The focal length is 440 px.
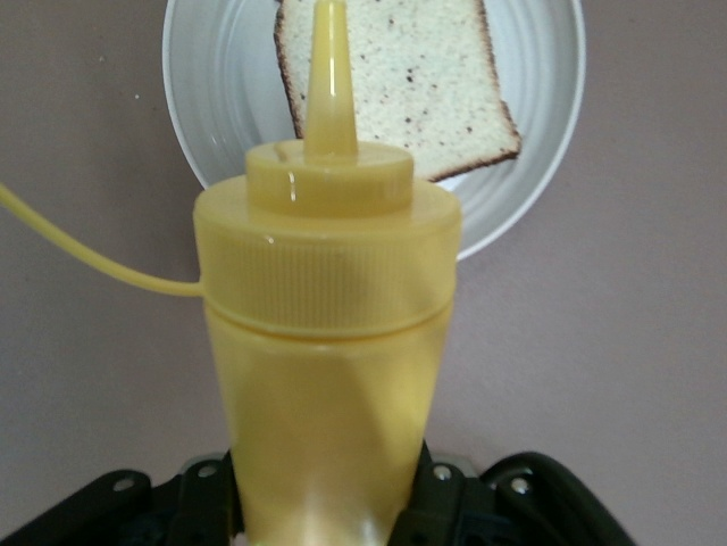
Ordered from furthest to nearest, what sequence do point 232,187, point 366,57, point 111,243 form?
point 111,243, point 366,57, point 232,187

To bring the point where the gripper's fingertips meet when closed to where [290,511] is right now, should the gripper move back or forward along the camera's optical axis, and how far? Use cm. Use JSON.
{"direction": "back", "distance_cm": 6.3}

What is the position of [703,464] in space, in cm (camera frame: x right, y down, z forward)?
(21.0, 11.8, 27.1)

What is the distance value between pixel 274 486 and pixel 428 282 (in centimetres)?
12.1

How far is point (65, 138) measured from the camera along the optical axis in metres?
0.236

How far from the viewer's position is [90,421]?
0.845 ft

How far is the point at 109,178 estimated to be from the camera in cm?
23.9

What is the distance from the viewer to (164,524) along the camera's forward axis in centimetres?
9.2

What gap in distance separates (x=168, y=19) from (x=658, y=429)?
352 millimetres

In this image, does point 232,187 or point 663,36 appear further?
point 663,36

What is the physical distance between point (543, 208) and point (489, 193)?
0.040m

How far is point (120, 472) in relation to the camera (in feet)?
0.362

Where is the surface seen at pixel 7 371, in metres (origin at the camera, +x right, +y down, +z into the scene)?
(-0.208, 0.056, 0.252)

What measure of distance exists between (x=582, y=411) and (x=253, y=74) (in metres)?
0.267

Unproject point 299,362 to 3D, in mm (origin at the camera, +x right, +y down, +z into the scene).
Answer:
(-13, 16, 82)

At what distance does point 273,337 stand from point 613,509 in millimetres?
293

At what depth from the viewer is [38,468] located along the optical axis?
10.28 inches

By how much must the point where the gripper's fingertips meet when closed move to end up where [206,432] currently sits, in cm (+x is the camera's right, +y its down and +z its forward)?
(-8.4, 3.4, 9.6)

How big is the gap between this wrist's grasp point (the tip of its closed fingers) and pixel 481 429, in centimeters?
13.3

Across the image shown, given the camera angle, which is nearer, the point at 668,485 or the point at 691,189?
the point at 691,189

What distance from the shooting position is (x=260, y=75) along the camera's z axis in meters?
0.225

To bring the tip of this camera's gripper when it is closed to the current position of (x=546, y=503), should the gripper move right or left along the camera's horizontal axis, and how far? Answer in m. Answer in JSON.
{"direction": "right", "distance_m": 0.053}

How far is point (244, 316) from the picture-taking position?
0.081 m

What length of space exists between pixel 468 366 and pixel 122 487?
0.193m

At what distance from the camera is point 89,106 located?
0.234m

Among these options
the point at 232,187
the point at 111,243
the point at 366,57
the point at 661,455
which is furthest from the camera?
the point at 661,455

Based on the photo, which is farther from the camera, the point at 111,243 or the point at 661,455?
the point at 661,455
